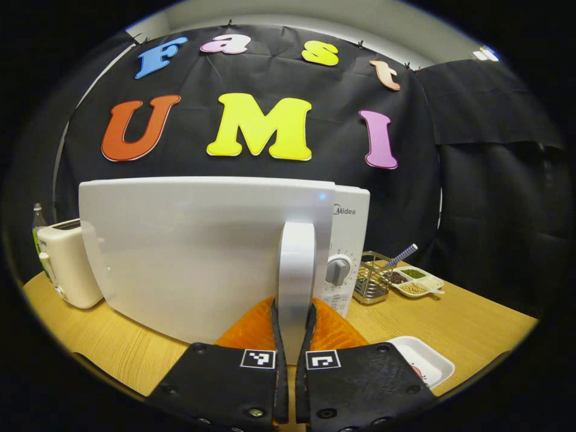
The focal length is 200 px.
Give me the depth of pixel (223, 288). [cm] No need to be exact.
14
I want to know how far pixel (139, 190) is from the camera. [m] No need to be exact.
0.12
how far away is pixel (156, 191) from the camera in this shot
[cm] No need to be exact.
13
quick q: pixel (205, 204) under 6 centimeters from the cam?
No
